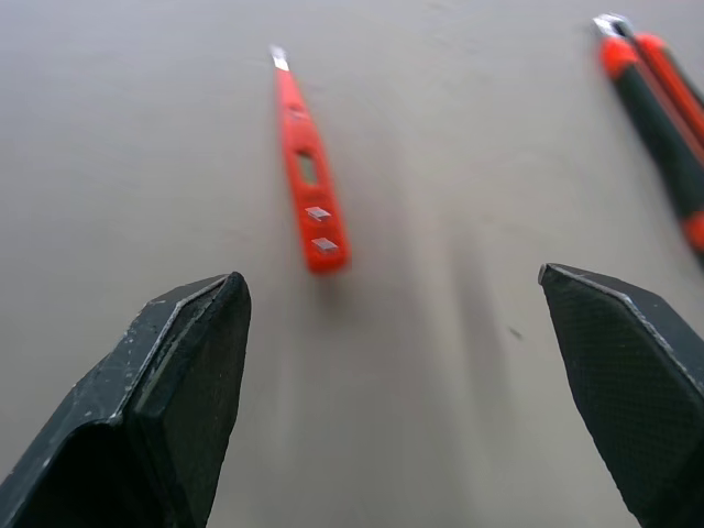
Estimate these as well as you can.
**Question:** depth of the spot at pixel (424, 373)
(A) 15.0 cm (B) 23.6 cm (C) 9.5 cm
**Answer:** A

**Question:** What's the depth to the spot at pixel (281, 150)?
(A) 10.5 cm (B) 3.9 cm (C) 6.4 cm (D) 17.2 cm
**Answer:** D

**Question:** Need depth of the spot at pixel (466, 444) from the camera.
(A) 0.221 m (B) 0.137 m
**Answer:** B

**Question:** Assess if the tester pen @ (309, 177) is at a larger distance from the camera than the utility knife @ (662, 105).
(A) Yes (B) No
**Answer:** B

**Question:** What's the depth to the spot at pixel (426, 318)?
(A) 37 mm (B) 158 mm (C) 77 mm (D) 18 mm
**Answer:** B

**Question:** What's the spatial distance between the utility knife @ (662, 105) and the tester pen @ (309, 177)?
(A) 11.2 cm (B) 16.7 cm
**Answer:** B

